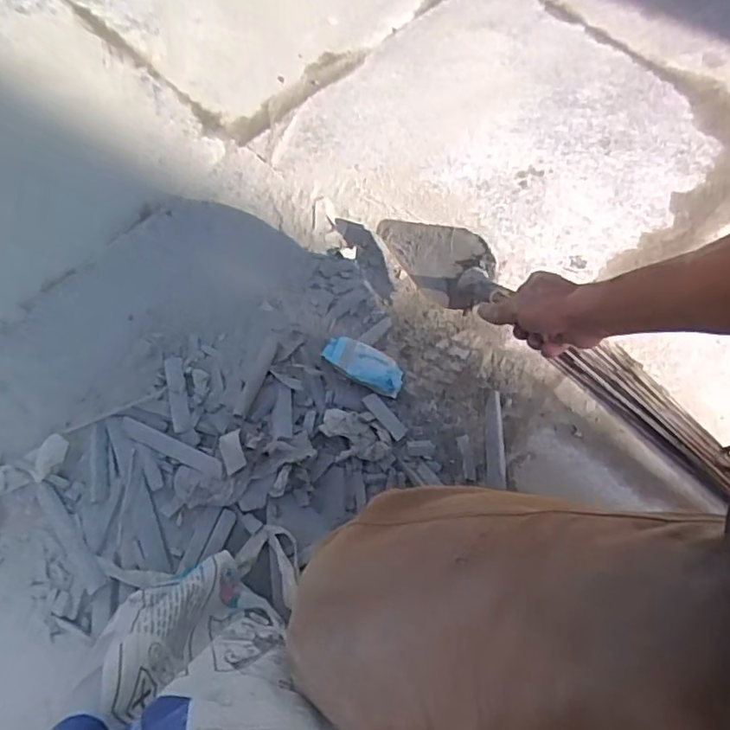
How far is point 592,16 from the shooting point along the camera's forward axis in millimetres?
1042

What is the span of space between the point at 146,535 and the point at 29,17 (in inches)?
36.72

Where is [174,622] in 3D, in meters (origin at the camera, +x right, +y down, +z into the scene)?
(-0.164, 0.221, 0.515)

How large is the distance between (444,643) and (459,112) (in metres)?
0.840

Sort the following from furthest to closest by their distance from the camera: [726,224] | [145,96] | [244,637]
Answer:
[145,96] → [726,224] → [244,637]

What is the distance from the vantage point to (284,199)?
0.901 metres

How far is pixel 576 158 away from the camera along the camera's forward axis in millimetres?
927

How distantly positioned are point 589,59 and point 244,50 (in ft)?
1.905

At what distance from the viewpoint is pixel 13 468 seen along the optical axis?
0.722 meters

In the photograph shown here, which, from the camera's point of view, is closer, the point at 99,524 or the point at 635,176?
the point at 99,524

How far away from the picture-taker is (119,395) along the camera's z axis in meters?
0.743

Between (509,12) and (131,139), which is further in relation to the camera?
(509,12)

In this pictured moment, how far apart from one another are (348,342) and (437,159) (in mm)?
358

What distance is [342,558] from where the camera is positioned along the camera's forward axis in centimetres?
43.5

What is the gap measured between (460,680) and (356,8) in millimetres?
1057

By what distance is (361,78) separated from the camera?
0.992 meters

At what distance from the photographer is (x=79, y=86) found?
0.953 m

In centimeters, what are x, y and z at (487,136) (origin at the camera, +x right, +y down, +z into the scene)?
(19.3, -36.2, 94.6)

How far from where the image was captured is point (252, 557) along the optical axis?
0.677m

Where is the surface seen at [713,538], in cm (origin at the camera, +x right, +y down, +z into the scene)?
(22.1, 11.0, 37.9)

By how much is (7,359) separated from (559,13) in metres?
1.046

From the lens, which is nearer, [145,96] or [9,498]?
[9,498]

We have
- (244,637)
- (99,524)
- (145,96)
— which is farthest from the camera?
(145,96)
